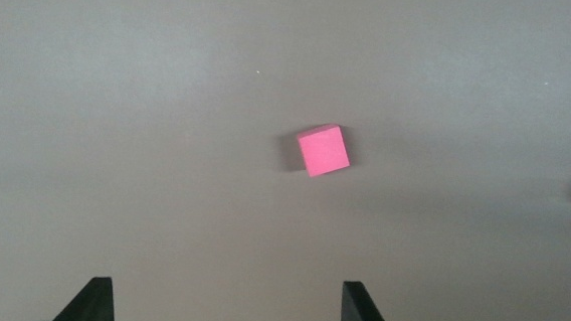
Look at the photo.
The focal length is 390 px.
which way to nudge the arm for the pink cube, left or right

right

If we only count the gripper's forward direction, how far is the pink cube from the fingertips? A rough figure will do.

~402mm

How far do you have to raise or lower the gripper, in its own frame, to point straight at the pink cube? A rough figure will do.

41mm up

